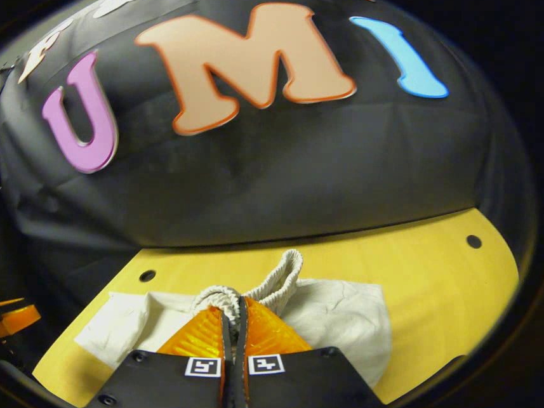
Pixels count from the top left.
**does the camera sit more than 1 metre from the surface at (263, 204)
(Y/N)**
N.

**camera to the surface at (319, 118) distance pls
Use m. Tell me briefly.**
Somewhere near 0.345 metres.

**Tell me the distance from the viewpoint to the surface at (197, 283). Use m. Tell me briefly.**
The camera is 0.419 metres from the surface at (197, 283).

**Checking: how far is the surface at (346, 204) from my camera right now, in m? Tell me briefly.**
Around 0.421 metres.

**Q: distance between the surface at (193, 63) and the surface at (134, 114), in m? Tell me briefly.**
0.164 metres or so.

